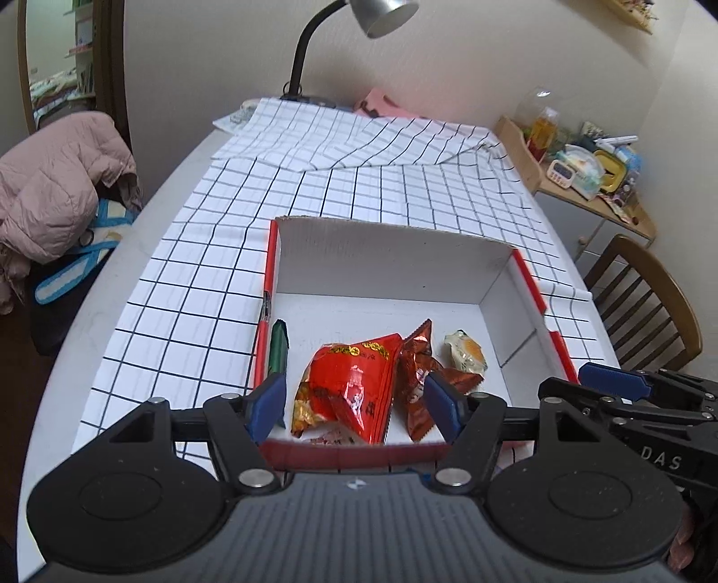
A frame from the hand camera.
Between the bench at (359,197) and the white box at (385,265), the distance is 227 mm.
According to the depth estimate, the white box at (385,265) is 370 mm from the camera.
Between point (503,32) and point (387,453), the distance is 1081 mm.
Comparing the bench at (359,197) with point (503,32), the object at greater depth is point (503,32).
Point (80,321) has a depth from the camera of 298 mm.
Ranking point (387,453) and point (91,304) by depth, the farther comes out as point (91,304).
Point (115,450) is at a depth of 57 mm.
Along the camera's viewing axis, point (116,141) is 711 mm out.
